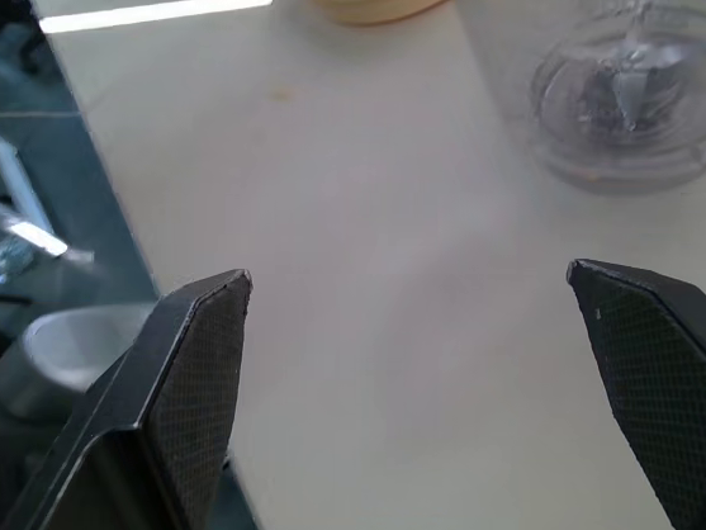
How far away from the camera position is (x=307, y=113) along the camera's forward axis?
0.899 ft

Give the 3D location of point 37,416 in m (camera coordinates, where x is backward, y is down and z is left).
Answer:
(-0.333, 0.102, 0.212)

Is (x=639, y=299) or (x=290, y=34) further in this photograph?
(x=290, y=34)

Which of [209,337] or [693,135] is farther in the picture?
[693,135]

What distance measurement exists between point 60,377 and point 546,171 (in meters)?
0.32

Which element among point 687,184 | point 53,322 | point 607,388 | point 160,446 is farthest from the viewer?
point 53,322

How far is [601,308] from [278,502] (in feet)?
0.45

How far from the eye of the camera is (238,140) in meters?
0.28

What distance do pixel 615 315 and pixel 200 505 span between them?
0.236 ft

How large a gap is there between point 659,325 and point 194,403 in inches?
2.66

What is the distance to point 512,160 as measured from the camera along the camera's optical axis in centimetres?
21.2

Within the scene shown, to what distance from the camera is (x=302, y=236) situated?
23.4cm

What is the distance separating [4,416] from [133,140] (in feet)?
0.68

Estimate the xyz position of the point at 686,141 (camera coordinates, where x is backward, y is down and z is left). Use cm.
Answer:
(-18.8, -4.7, -12.7)

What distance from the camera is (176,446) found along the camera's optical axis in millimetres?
63

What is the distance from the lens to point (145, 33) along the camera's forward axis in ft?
1.27

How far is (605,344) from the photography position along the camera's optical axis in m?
0.09

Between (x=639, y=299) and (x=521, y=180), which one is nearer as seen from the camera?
(x=639, y=299)

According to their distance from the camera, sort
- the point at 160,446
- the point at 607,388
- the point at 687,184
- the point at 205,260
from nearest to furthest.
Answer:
the point at 160,446 < the point at 607,388 < the point at 687,184 < the point at 205,260

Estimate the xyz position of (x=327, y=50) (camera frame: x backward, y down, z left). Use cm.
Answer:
(-29.5, -12.8, 1.5)

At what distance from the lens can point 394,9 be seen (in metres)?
0.28

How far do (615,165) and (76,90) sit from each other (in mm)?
383

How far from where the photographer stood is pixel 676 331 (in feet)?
0.23
